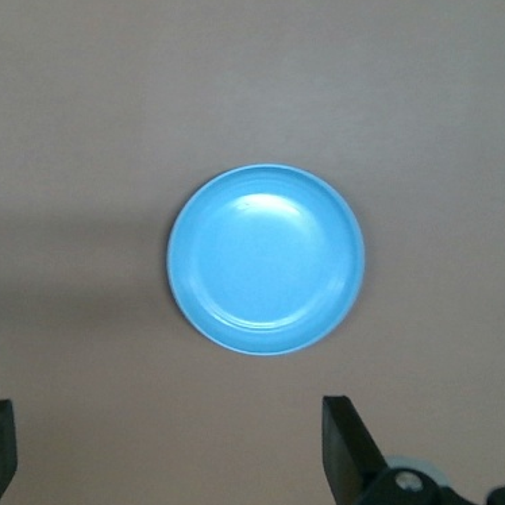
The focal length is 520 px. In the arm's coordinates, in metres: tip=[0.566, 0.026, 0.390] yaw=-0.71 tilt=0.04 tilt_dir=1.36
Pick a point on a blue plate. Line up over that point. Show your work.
Blue plate: at (265, 245)
Where the gripper would land: (197, 242)
Offset right in the image ≈ 0.071 m
Offset up in the image ≈ -0.004 m
Image right, in the arm's axes = (cos(yaw), sin(yaw)) = (cos(-0.71), sin(-0.71)) = (0.758, -0.652)
Image up, in the arm's axes = (-sin(yaw), cos(yaw)) = (0.652, 0.758)
Move = offset right * image right + offset up * image up = 0.071 * (0.758, -0.652) + (-0.004) * (0.652, 0.758) = (0.051, -0.049) m
New position = tip + move = (0.566, 0.026) + (0.051, -0.049) = (0.617, -0.023) m
Distance to move = sqrt(0.051^2 + (-0.049)^2) = 0.071 m
Lined up already (within 0.02 m)? 0.071 >= 0.02, so no
